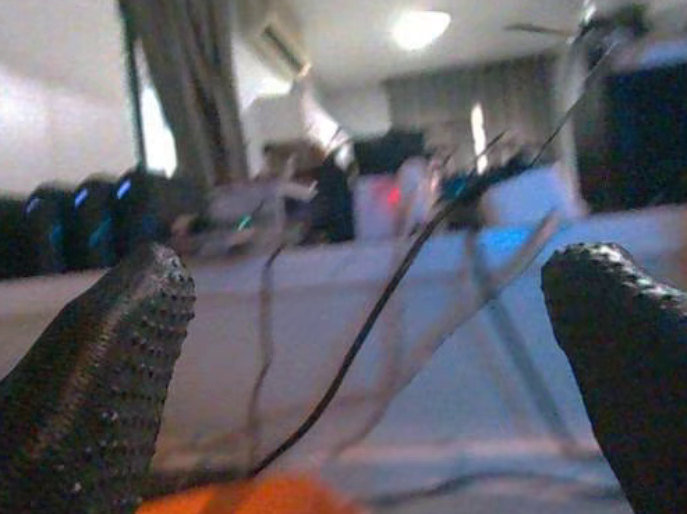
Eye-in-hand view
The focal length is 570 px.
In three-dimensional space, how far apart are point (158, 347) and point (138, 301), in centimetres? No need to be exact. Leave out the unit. 1
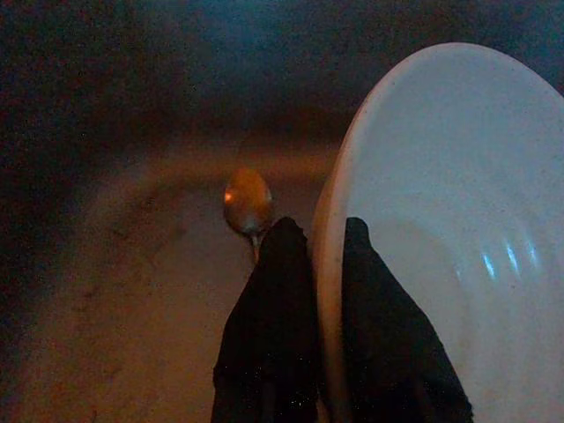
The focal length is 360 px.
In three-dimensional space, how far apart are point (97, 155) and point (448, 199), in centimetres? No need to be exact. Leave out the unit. 23
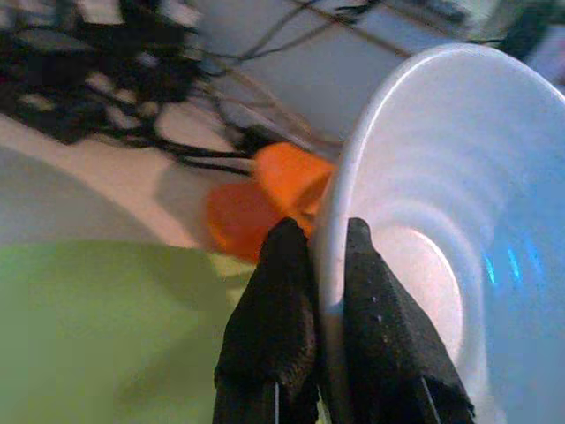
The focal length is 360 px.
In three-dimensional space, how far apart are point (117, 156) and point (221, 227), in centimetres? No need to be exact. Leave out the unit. 13
